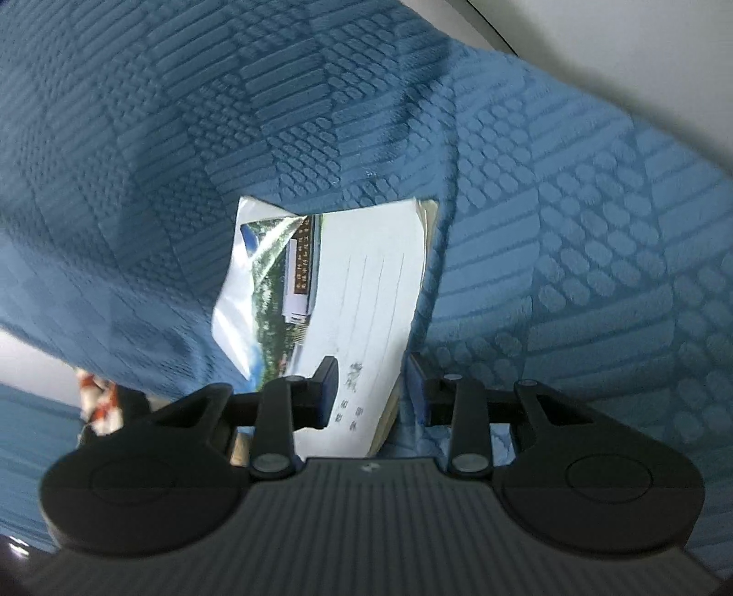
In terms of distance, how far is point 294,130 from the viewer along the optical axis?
23.2 centimetres

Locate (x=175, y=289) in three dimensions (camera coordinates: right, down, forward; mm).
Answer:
(-195, 6, 295)

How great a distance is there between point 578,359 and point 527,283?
3.8cm

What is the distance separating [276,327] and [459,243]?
6.71 inches

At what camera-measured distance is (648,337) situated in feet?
0.271

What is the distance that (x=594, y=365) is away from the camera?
9.5 cm

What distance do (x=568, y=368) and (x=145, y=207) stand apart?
0.312 meters

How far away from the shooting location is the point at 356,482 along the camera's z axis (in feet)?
0.169

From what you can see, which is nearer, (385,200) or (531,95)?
(531,95)

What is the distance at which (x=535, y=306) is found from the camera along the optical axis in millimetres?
121

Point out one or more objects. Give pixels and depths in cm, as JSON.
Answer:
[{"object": "photo notebook", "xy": [366, 284], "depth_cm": 20.6}]

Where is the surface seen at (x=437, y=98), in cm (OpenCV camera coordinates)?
(4.3, -12.3, 20.0)

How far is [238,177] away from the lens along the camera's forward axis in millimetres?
253

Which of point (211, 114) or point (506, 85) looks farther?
point (211, 114)

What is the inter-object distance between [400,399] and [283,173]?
0.193 metres

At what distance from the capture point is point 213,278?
30.4 cm

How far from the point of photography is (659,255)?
0.277 ft

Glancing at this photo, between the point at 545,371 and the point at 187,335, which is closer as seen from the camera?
the point at 545,371
